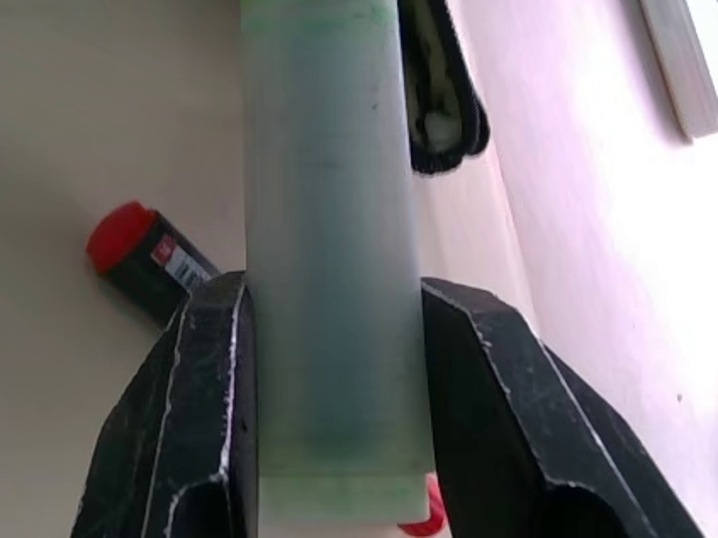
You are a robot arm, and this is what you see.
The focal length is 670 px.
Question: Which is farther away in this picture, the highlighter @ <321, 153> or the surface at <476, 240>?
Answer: I think the surface at <476, 240>.

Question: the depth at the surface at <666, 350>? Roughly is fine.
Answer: The camera is 34 cm from the surface at <666, 350>.

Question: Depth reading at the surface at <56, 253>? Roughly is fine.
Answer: Looks like 13 cm.

